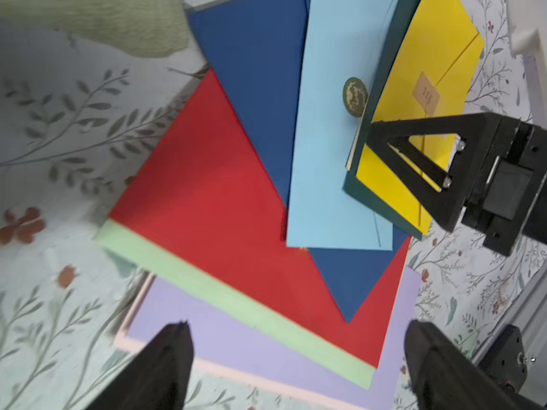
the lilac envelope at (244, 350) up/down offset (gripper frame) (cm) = down by 9.4
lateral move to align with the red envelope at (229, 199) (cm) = left by 4.6
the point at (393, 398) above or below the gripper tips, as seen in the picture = below
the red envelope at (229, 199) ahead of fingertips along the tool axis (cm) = 9.5
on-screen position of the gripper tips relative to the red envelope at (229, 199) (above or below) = below
